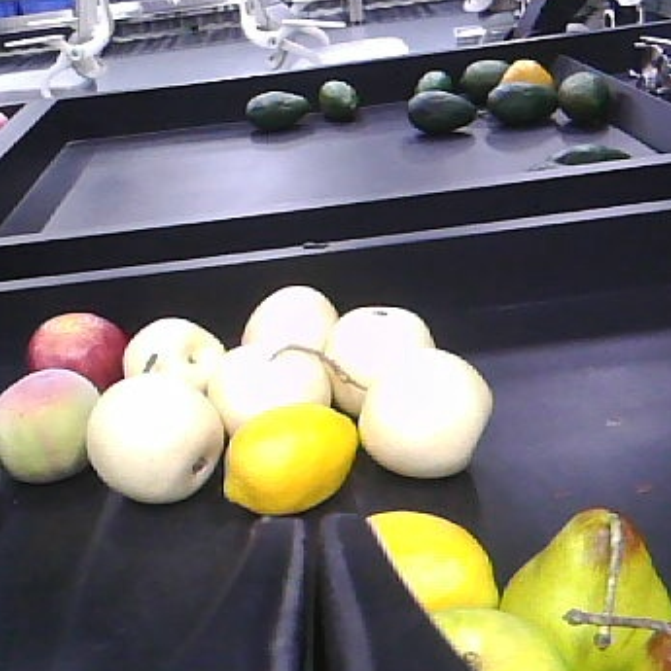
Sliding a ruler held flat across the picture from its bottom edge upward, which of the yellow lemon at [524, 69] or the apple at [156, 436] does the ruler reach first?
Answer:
the apple
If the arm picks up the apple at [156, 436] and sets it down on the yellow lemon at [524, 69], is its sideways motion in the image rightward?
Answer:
yes
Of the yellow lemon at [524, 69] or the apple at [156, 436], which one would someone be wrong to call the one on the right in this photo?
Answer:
the apple
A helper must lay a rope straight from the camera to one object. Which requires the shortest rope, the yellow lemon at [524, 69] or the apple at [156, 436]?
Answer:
the apple
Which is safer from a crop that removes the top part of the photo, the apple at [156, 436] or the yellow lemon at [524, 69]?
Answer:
the apple
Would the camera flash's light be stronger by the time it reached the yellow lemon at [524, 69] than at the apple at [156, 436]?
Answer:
no
